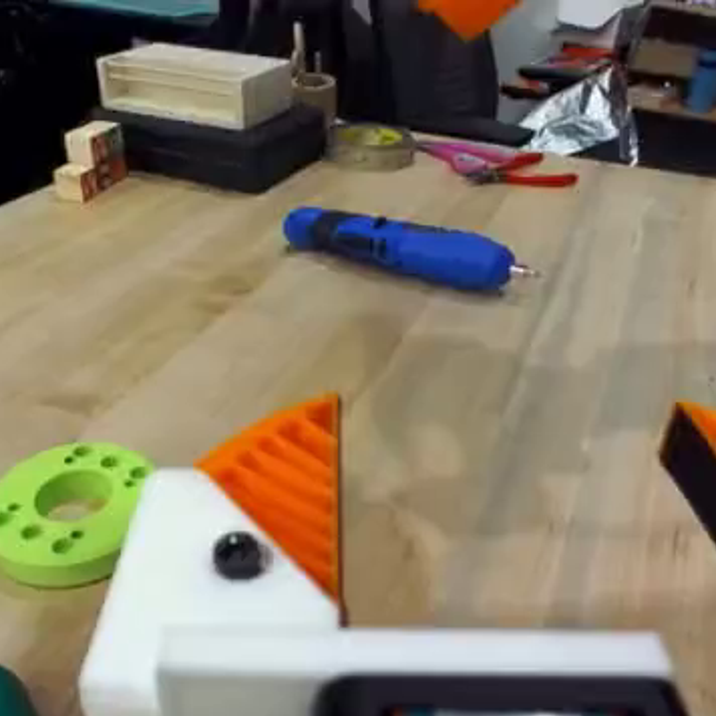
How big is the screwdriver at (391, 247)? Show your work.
True span: about 22.2 cm
Opposite edges: (285, 230), (535, 272)
Apparent span = sqrt((535 - 285)^2 + (272 - 230)^2) = 254 px
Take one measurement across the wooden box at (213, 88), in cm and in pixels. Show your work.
True span: about 21.5 cm
Opposite edges: (100, 73), (291, 99)
Apparent span = sqrt((291 - 100)^2 + (99 - 73)^2) = 193 px
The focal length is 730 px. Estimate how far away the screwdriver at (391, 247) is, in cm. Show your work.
Distance = focal length * true span / apparent span = 730 * 22.2 / 254 = 63.8 cm
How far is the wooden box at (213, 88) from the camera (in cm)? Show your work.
Distance = focal length * true span / apparent span = 730 * 21.5 / 193 = 81.3 cm
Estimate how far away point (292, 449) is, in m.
0.170
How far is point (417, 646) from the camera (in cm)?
10.3
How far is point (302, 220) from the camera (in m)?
0.653
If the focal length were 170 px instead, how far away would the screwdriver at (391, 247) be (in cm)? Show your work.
Distance = focal length * true span / apparent span = 170 * 22.2 / 254 = 14.9 cm
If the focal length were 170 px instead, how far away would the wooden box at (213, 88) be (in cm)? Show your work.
Distance = focal length * true span / apparent span = 170 * 21.5 / 193 = 18.9 cm
